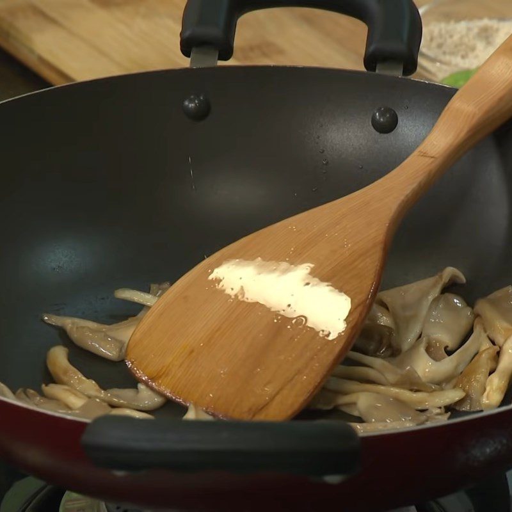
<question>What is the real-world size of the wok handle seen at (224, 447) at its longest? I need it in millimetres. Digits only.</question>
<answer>89</answer>
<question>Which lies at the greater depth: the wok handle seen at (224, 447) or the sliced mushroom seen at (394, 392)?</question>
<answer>sliced mushroom</answer>
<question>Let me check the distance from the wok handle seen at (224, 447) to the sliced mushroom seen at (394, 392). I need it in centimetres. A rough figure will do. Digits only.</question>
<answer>17</answer>
